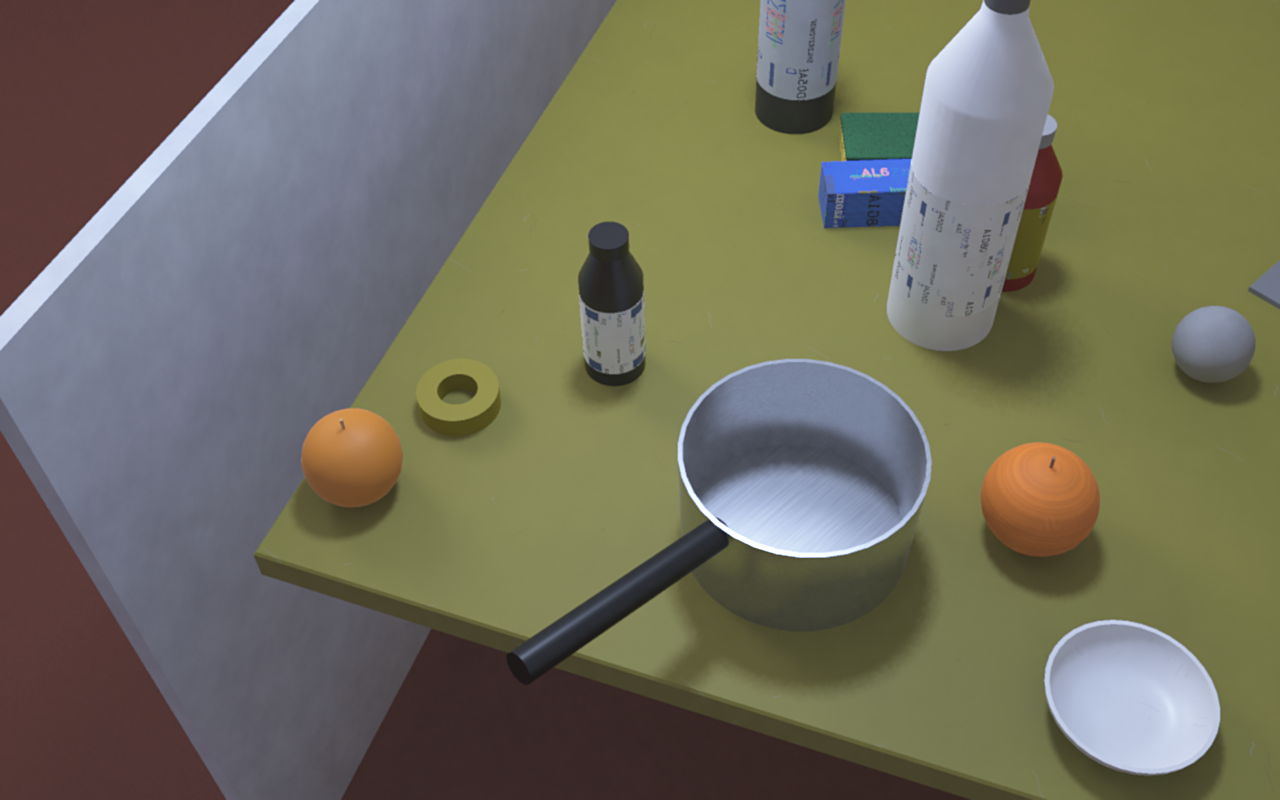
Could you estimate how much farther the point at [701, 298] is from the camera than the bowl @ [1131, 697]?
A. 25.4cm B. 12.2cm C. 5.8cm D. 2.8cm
A

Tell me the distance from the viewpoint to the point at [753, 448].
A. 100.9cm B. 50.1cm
A

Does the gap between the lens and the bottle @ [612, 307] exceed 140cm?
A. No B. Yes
A

